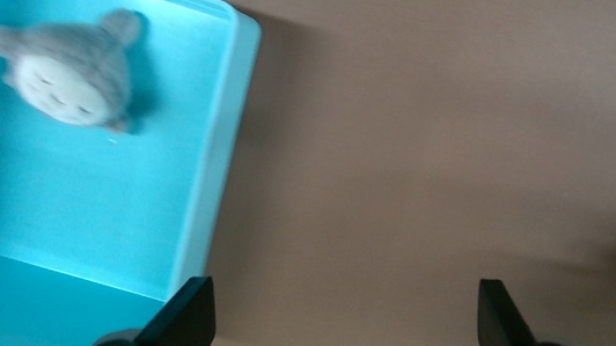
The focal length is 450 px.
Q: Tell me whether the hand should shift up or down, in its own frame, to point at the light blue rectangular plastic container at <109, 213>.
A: Down
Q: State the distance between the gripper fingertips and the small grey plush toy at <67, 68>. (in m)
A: Around 0.310 m
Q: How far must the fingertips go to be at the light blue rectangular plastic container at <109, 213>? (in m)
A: Around 0.379 m
